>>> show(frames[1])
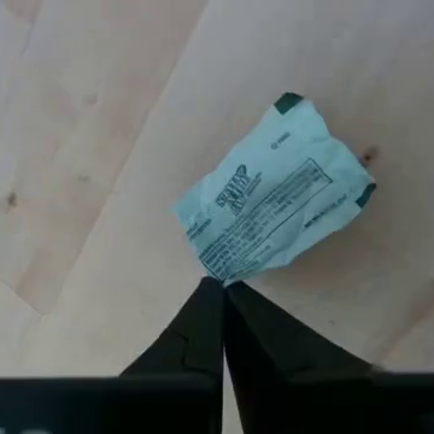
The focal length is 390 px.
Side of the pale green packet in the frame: right.
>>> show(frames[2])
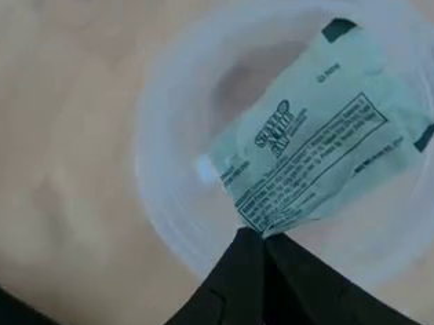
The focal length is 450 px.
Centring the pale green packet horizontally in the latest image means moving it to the left.
